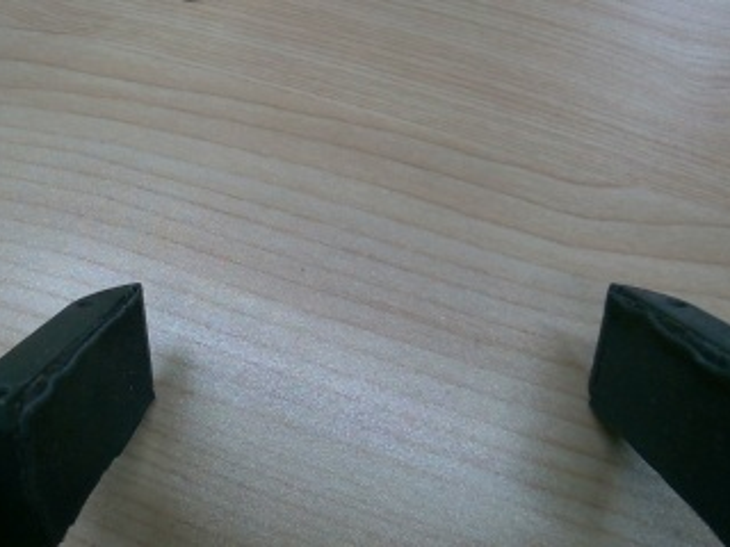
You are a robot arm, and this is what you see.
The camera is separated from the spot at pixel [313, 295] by 11cm.
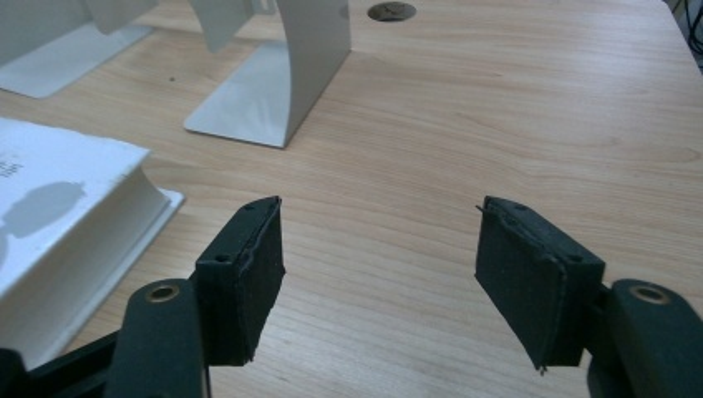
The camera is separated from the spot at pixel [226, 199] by 21cm.
